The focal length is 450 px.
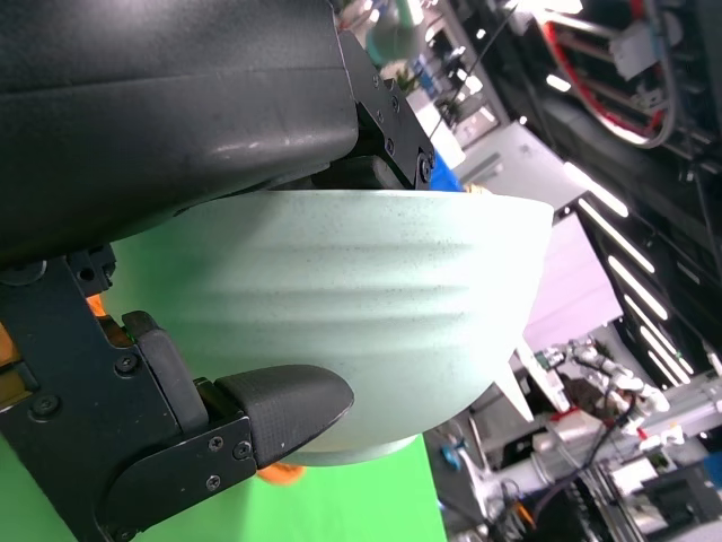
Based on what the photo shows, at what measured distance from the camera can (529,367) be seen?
262.4 centimetres

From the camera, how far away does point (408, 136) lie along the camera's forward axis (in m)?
0.120

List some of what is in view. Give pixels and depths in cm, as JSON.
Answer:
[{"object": "bowl", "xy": [385, 305], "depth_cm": 9.9}]

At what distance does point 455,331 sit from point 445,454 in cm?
135.9

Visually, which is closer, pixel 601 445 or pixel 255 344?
pixel 255 344

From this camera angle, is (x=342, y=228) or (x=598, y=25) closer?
(x=342, y=228)

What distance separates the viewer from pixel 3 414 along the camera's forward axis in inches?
2.18

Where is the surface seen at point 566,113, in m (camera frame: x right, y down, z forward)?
(1.843, -1.476, 4.086)

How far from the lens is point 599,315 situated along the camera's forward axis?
3.734 meters

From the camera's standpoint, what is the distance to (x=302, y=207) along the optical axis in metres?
0.089

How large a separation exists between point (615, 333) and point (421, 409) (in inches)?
213.79

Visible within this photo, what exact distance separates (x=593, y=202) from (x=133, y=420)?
4.996 m

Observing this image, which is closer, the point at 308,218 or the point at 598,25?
the point at 308,218

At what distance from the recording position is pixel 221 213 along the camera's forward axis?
9.1 centimetres

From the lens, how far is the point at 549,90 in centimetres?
419.4

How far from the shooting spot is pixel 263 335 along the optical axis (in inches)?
3.87

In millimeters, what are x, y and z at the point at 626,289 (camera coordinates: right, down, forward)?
(2728, 186, 4642)

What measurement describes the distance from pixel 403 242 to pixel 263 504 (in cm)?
33.8
